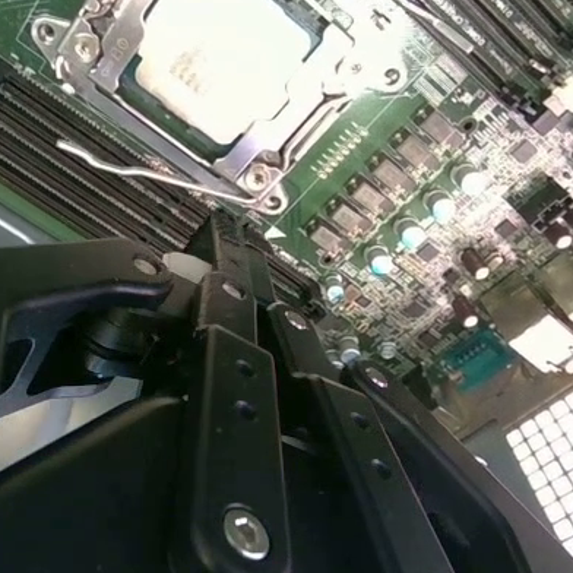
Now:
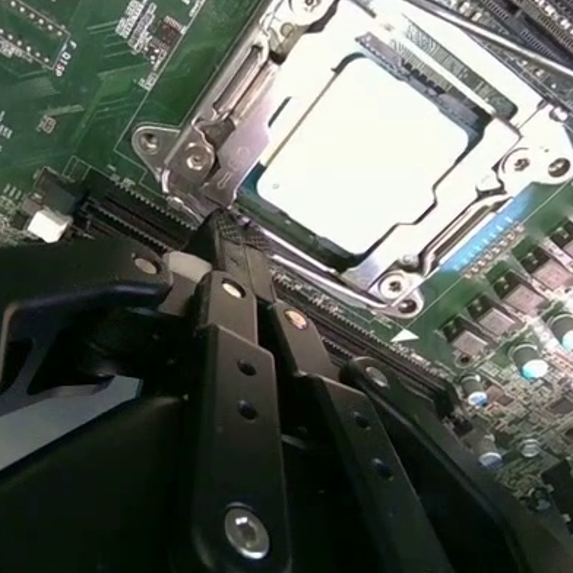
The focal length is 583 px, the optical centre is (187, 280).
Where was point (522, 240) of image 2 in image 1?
[367, 145]
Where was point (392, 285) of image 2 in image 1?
[256, 178]
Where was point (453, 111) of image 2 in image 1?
[299, 17]
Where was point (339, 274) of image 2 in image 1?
[211, 165]
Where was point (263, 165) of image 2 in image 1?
[140, 56]
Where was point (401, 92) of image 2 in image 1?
out of view
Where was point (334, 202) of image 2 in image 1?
[201, 94]
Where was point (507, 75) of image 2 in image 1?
out of view
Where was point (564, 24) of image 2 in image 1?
out of view
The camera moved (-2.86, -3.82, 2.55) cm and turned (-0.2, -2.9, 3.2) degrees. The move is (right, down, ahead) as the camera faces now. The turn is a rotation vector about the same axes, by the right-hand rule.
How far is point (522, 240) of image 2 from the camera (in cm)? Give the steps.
Same point in image 1: (367, 145)
Lens distortion: small
With the camera's turn undone = (367, 145) rotated by (0.2, 2.9, -3.2) degrees = (392, 130)
Disparity in x = 392 − 522 = -130 px
Pixels from centre = 392 − 187 = 205 px
Depth = (focal length × move right − pixels from centre × move ahead) ÷ disparity = (583 × (-2.86) − 205 × 2.55) ÷ (-130) = (-1667.38 − 522.75) ÷ (-130) = -2190.13 ÷ (-130) = 16.8 cm
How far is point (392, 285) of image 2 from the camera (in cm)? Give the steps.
Same point in image 1: (256, 178)
Lens distortion: small
With the camera's turn undone = (256, 178) rotated by (0.2, 2.9, -3.2) degrees = (280, 171)
Disparity in y = 171 − 285 = -114 px
Pixels from centre = 171 − 280 = -109 px
Depth = (focal length × move down − pixels from centre × move ahead) ÷ disparity = (583 × (-3.82) − (-109) × 2.55) ÷ (-114) = (-2227.06 − (-277.95)) ÷ (-114) = -1949.11 ÷ (-114) = 17.1 cm
